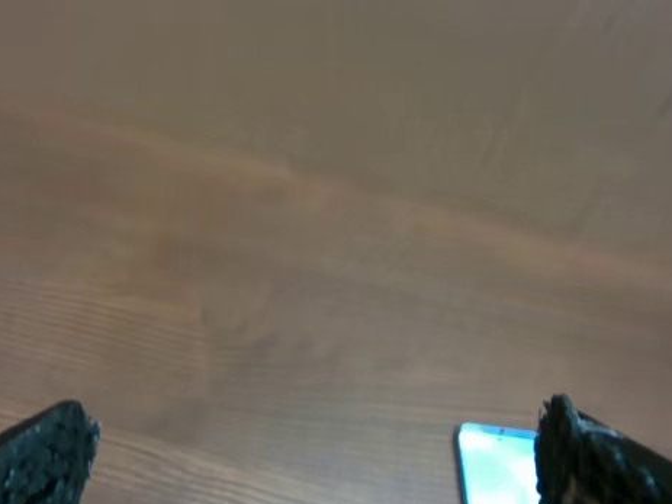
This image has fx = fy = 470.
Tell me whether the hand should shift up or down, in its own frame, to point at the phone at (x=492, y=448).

down

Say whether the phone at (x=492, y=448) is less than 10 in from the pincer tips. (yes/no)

no

